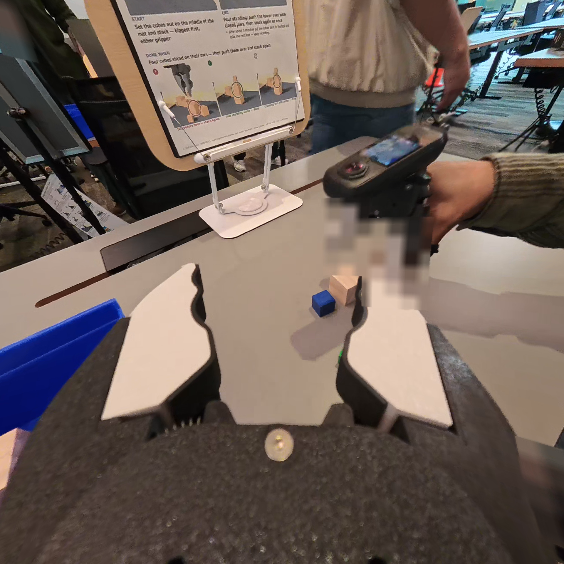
Q1. is the spot at pixel [55, 401] more distant from the lens than the spot at pixel [469, 151]
(yes/no)
A1. No.

Q2. Next: the spot at pixel [121, 125] or the spot at pixel [214, 483], which is closer to the camera?
A2. The spot at pixel [214, 483].

Q3. How much distance lies between the spot at pixel [121, 125] and the spot at pixel [214, 483], point to point?
A3. 130.6 centimetres.

Q4. What is the direct line distance between the spot at pixel [91, 252] and the spot at pixel [190, 310]?
A4. 57.6 centimetres.

Q5. Please report the distance between the lens and the spot at pixel [190, 310].
A5. 8.9 centimetres.

Q6. Quick one: depth of the spot at pixel [91, 252]?
A6. 51.6 centimetres.

Q7. From this vantage point, how far off is the spot at pixel [419, 55]?
A7. 70.2 centimetres.

Q8. For the log: distance between the spot at pixel [469, 151] and the spot at pixel [55, 401]?
A8. 344.4 centimetres.

